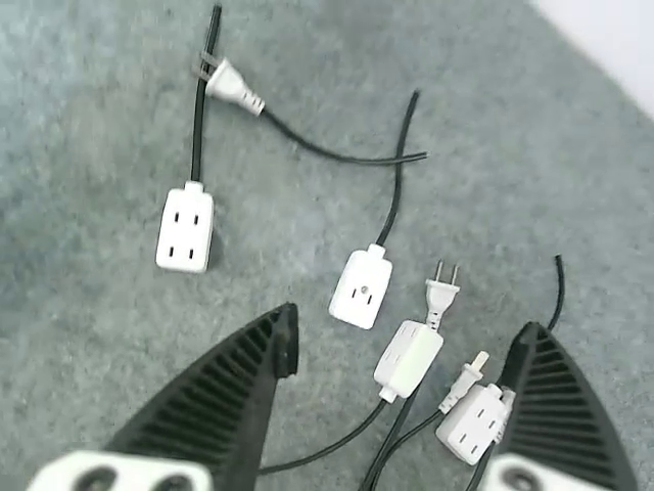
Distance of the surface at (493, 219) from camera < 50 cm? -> yes
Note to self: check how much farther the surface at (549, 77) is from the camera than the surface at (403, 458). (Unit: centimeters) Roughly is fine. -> The gap is 7 cm.
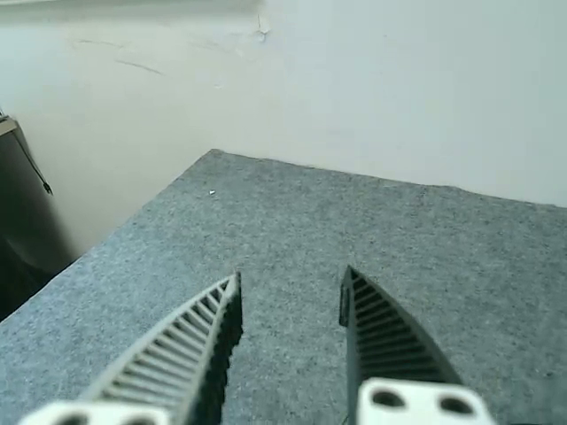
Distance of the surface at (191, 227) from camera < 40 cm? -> no
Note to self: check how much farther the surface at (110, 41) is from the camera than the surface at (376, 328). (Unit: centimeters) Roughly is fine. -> The gap is 52 cm.
